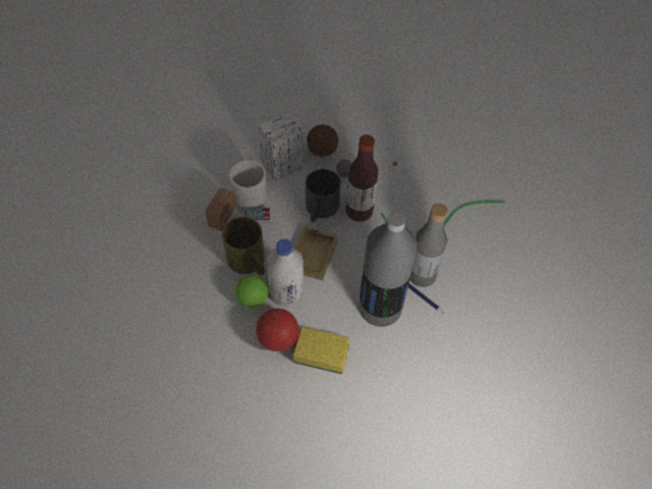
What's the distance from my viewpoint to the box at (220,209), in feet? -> Roughly 4.9 feet
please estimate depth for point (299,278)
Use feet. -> Roughly 4.5 feet
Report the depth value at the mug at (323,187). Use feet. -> Roughly 5.2 feet
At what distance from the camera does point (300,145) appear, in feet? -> Roughly 5.1 feet
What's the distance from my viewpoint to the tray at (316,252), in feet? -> Roughly 5.0 feet
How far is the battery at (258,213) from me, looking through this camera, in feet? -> Roughly 5.0 feet
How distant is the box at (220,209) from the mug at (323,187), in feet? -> Roughly 0.8 feet
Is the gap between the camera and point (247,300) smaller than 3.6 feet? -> No
